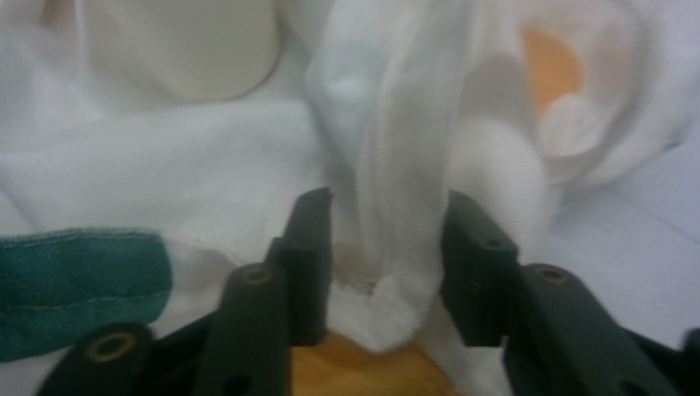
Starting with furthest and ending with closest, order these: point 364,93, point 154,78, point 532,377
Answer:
point 154,78, point 364,93, point 532,377

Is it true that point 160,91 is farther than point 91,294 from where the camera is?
Yes

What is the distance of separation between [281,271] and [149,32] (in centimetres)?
13.0

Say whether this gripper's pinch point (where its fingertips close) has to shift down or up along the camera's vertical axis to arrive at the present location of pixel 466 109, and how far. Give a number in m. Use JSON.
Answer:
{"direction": "up", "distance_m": 0.031}

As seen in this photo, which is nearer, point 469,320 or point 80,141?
point 469,320

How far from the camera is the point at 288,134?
5.68 inches

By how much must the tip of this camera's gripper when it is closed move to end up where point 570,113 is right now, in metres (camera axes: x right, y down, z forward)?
(0.062, -0.033, 0.001)

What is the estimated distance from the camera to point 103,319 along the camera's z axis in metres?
0.111

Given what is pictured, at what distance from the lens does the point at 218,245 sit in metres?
0.124

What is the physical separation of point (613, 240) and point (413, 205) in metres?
0.120

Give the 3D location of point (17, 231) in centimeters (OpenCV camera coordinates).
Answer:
(-11.8, 1.2, 12.7)

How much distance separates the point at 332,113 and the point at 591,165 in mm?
83

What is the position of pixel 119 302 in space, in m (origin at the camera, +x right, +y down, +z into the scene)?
(-0.074, 0.034, 0.115)

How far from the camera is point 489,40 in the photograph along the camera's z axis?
0.317ft

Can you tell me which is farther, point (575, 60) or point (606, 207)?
point (606, 207)

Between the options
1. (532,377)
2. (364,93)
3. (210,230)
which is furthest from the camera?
(210,230)

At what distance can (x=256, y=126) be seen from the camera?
14.9 cm

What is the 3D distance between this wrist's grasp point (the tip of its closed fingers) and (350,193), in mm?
19

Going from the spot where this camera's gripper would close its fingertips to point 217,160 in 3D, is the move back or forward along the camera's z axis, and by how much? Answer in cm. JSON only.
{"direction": "forward", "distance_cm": 3.3}

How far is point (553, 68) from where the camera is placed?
11.8 centimetres

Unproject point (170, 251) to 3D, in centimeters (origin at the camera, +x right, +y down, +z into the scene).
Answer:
(-6.0, 1.8, 11.9)

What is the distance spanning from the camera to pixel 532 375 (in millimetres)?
64

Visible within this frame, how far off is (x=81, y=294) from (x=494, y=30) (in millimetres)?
147

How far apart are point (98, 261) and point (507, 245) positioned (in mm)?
118

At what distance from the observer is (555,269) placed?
6.9 cm

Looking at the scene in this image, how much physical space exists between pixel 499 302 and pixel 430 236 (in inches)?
0.90

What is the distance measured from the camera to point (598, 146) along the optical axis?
0.355 feet
